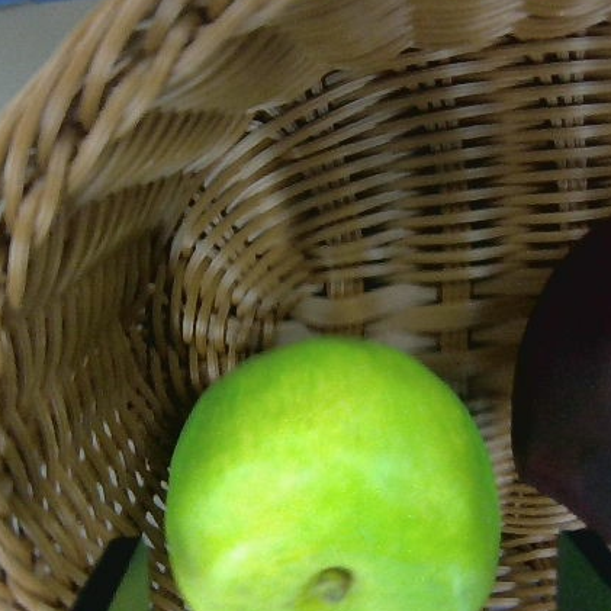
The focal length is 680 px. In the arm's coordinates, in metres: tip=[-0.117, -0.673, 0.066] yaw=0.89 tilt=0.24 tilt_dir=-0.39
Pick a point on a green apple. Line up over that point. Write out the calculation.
Green apple: pixel (334, 515)
Going straight down, the gripper lands at: (347, 549)
Error right in the picture ≈ -0.004 m
Error up in the picture ≈ 0.018 m
Picture right, in the arm's axes = (cos(yaw), sin(yaw)) = (cos(0.89), sin(0.89)) = (0.629, 0.777)
Picture up, in the arm's axes = (-sin(yaw), cos(yaw)) = (-0.777, 0.629)
Move = error right × picture right + error up × picture up = -0.004 × (0.629, 0.777) + 0.018 × (-0.777, 0.629) = (-0.017, 0.008) m
New position = tip + move = (-0.117, -0.673) + (-0.017, 0.008) = (-0.134, -0.665) m
Length of the move = √((-0.017)² + 0.008²) = 0.019 m
Lined up already (within 0.02 m)? 0.019 < 0.02, so yes
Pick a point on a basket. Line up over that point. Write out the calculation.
Basket: pixel (267, 153)
Going straight down, the gripper lands at: (347, 549)
Error right in the picture ≈ -0.014 m
Error up in the picture ≈ 0.087 m
Picture right, in the arm's axes = (cos(yaw), sin(yaw)) = (cos(0.89), sin(0.89)) = (0.629, 0.777)
Picture up, in the arm's axes = (-sin(yaw), cos(yaw)) = (-0.777, 0.629)
Move = error right × picture right + error up × picture up = -0.014 × (0.629, 0.777) + 0.087 × (-0.777, 0.629) = (-0.076, 0.044) m
New position = tip + move = (-0.117, -0.673) + (-0.076, 0.044) = (-0.193, -0.629) m
Length of the move = √((-0.076)² + 0.044²) = 0.088 m
Lined up already (within 0.02 m)? 0.088 ≥ 0.02, so no
